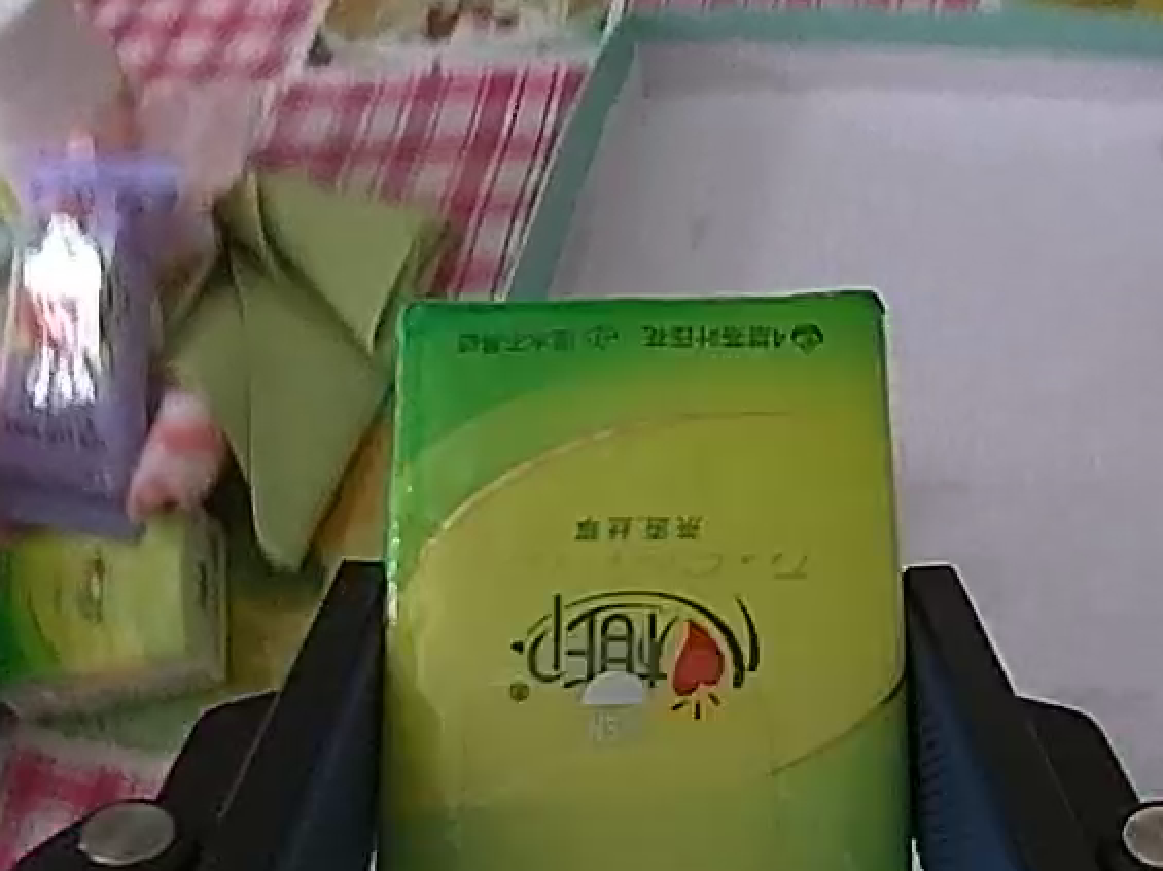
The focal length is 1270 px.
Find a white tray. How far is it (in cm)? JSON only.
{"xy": [1151, 404], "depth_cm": 28.8}
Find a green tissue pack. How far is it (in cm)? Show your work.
Position in the image: (649, 608)
Edge pixels: (385, 650), (902, 639)
Apparent size = √((902 - 385)² + (650 - 639)²) = 517 px
True size ≈ 4.3 cm
Depth = focal length × true size / apparent size = 1270 × 4.3 / 517 = 10.6 cm
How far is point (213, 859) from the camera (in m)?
0.07
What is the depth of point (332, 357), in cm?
32.8
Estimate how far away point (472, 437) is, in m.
0.11
